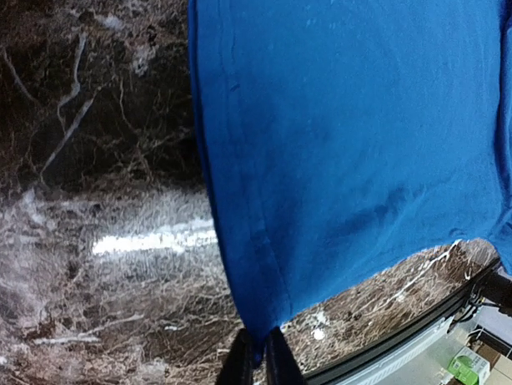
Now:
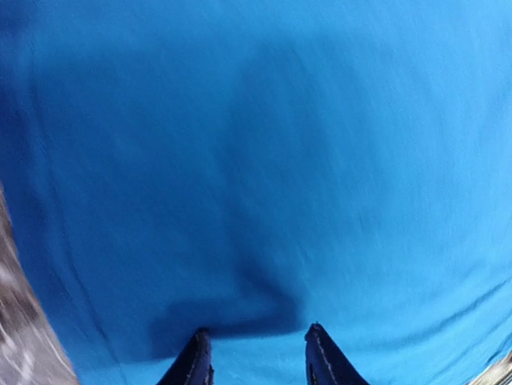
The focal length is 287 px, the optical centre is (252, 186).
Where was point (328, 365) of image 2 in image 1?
on the gripper
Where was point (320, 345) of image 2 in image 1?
on the gripper
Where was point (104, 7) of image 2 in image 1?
out of view
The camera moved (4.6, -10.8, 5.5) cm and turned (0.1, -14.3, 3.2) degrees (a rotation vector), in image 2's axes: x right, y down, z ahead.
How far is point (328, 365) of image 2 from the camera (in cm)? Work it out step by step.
Same point in image 1: it moves with the camera, so can't triangulate
Estimated depth ~ 6.5 cm
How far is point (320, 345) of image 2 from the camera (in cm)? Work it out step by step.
Same point in image 1: it moves with the camera, so can't triangulate
Estimated depth ~ 7.5 cm
